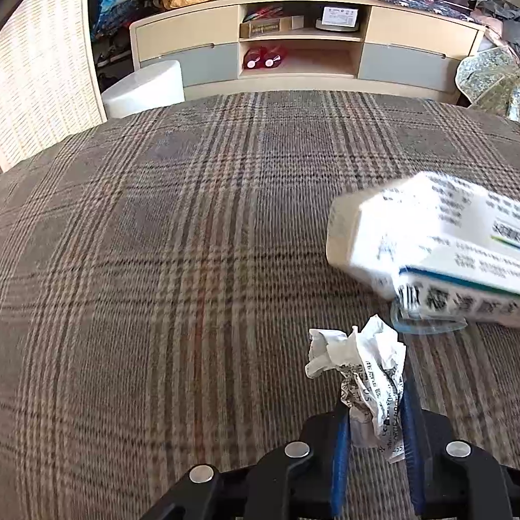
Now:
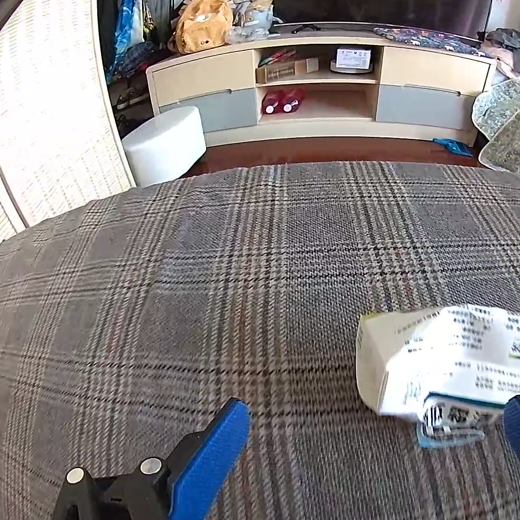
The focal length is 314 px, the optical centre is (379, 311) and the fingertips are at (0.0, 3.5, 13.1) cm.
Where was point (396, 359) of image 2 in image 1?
[370, 203]
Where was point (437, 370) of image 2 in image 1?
[414, 239]
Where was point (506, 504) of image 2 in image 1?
[493, 411]
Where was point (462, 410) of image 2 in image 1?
[441, 292]
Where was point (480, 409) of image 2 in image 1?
[460, 290]
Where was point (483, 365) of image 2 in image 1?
[463, 243]
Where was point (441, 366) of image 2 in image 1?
[418, 235]
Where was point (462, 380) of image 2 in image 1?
[440, 257]
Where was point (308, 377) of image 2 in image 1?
[274, 263]
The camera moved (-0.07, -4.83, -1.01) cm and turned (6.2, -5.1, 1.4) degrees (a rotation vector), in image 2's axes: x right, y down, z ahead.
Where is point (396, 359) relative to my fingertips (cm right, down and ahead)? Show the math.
In image 1: (370, 203)
Lens distortion: small
Corrected for the turn = (370, 203) rotated by (-6.2, 5.1, -1.4) degrees = (396, 240)
Shift in y = 240 - 359 = -119 px
Pixels from centre = 240 - 311 = -71 px
Depth = (focal length × move down - pixels from centre × move ahead) / shift = (314 × (-4.83) - (-71) × (-1.01)) / (-119) = (-1516.62 - 71.71) / (-119) = -1588.33 / (-119) = 13.3 cm
Right of the camera = (x - centre x) × depth / focal length = (396 - 379) × 13.3 / 314 = 0.7 cm
Down from the camera = (y - centre y) × depth / focal length = (359 - 311) × 13.3 / 314 = 2.0 cm
From the fingertips = (right, down, depth) - fingertips = (0.7, 2.0, 13.3) - (0.0, 3.5, 13.1) = (0.7, -1.5, 0.2) cm
Would closing now pinch that exact spot? maybe
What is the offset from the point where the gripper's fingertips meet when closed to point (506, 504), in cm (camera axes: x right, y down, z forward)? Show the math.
In image 1: (493, 411)
Lens distortion: too large to triangulate
Depth by eye ≈ 15.1 cm
Right of the camera ≈ 7.6 cm
Down from the camera ≈ 11.6 cm
From the fingertips = (right, down, depth) - fingertips = (7.6, 11.6, 15.1) - (0.0, 3.5, 13.1) = (7.6, 8.1, 2.0) cm
Would closing now pinch that exact spot? no
